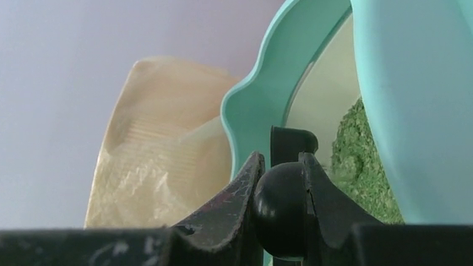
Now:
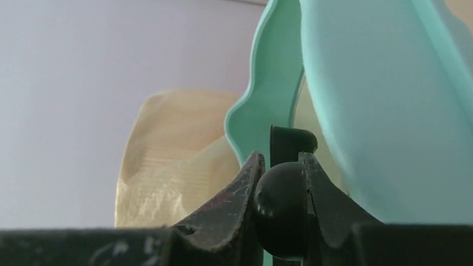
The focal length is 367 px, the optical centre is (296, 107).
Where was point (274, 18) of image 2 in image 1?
[297, 6]
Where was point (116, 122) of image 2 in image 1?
[91, 80]
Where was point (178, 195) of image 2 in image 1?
[164, 173]
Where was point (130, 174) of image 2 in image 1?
[114, 144]
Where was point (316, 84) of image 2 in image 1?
[374, 98]
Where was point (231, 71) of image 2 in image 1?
[220, 45]
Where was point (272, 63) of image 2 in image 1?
[282, 51]
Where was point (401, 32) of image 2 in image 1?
[460, 56]
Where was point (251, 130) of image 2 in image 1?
[247, 115]
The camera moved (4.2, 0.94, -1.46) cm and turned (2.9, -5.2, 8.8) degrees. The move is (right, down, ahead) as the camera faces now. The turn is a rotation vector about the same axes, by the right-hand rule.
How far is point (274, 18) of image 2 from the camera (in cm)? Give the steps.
Match in image 1: (297, 6)
Lens distortion: small
With the camera's turn undone = (297, 6) rotated by (-2.9, 5.2, -8.8) degrees = (316, 24)
Parallax in x = 316 - 274 = 42 px
Pixels from centre = 316 - 296 = 20 px
Depth = (focal length * move right - pixels from centre * move ahead) / parallax = (367 * 4.2 - 20 * (-1.46)) / 42 = (1541.4 - (-29.2)) / 42 = 1570.6 / 42 = 37.4 cm
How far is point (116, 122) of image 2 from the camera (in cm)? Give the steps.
Match in image 1: (91, 80)
Lens distortion: small
With the camera's turn undone = (91, 80) rotated by (-2.9, 5.2, -8.8) degrees = (132, 127)
Parallax in x = 132 - 116 = 16 px
Pixels from centre = 132 - 296 = -164 px
Depth = (focal length * move right - pixels from centre * move ahead) / parallax = (367 * 4.2 - (-164) * (-1.46)) / 16 = (1541.4 - 239.44) / 16 = 1301.96 / 16 = 81.4 cm
